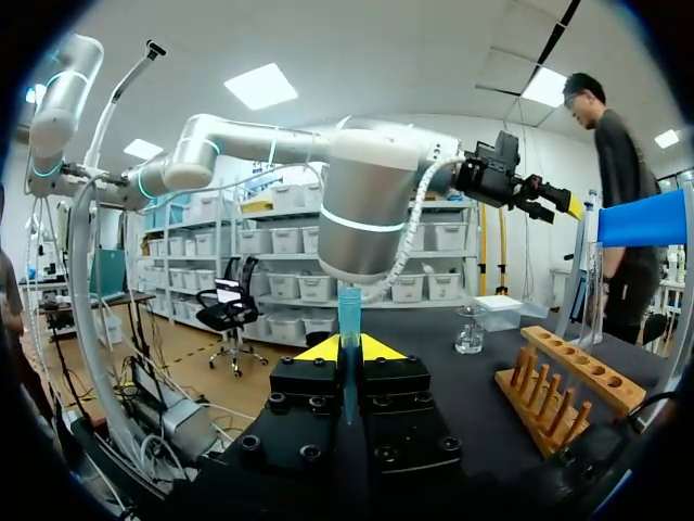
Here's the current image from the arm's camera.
Is the spot at (194, 269) or is the spot at (259, 407) the farther one from the camera? Answer in a sentence.
Answer: The spot at (194, 269) is the more distant one.
Need to know how much deeper the spot at (300, 102) is than the spot at (479, 181). Tell me briefly.
Answer: About 187.7 cm.
Find the distance between the spot at (485, 307) and the spot at (259, 407). Tell me briefly.
Answer: Roughly 137.6 cm.
Tell me how far into the scene the pale box at pixel (501, 310) sits, measured from the camera. Tell me briefly.
Answer: Looks like 45.8 cm.
Tell me the distance from the viewpoint to the spot at (488, 192). Answer in a sentence.
Answer: It's roughly 25.6 cm from the lens.
Which has more distance from the camera: the spot at (204, 240) or the spot at (485, 307)? Tell me briefly.
Answer: The spot at (204, 240), I'd say.
